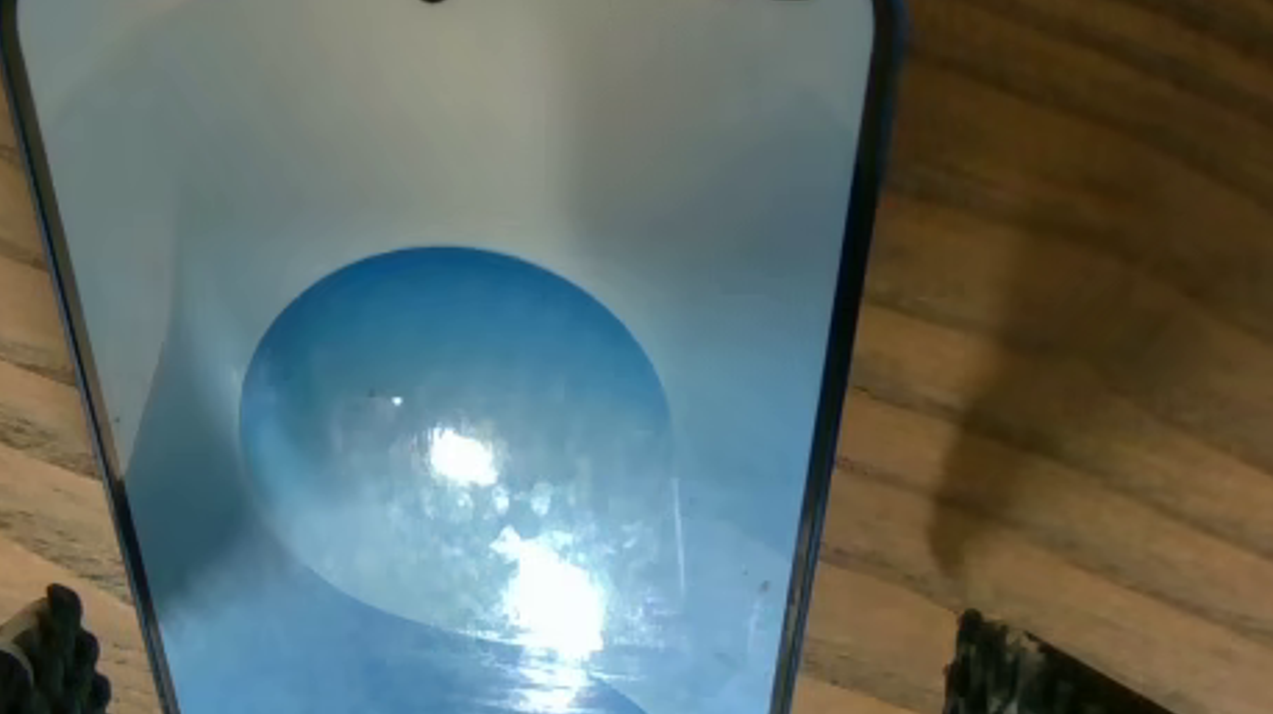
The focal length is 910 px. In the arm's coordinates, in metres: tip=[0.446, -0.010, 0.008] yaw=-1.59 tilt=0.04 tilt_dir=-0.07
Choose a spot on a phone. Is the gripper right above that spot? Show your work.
Phone: at (454, 154)
Spot straight below the gripper: (518, 636)
Offset right in the image ~ -0.006 m
Offset up in the image ~ 0.054 m
Image right, in the arm's axes = (cos(yaw), sin(yaw)) = (cos(-1.59), sin(-1.59)) = (-0.019, -1.000)
Image up, in the arm's axes = (-sin(yaw), cos(yaw)) = (1.000, -0.019)
Move = offset right * image right + offset up * image up = -0.006 * (-0.019, -1.000) + 0.054 * (1.000, -0.019) = (0.054, 0.005) m
Goal = tip + move = (0.446, -0.010) + (0.054, 0.005) = (0.500, -0.005) m
Length of the move = sqrt(0.054**2 + 0.005**2) = 0.054 m
Lined up (within 0.02 m)? 0.054 >= 0.02, so no
